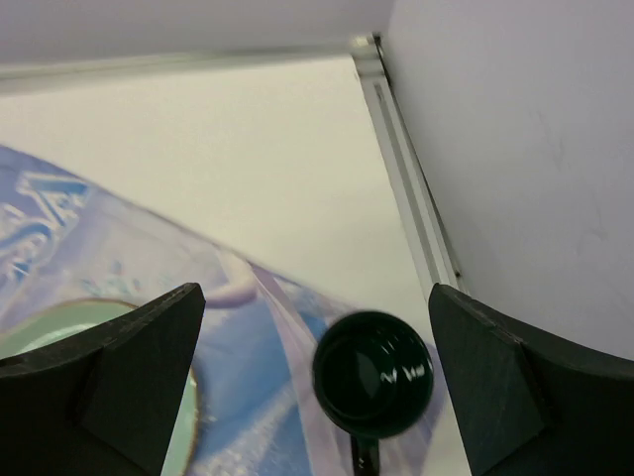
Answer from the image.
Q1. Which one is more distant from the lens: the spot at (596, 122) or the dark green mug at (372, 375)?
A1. the dark green mug at (372, 375)

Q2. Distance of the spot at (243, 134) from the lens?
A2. 0.444m

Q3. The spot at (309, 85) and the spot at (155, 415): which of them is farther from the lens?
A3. the spot at (309, 85)

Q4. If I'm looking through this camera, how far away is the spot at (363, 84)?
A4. 0.493m

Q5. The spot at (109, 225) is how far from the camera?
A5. 0.392m

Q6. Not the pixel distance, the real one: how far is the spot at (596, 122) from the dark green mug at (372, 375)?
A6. 0.250m

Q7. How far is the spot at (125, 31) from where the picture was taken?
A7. 0.455m

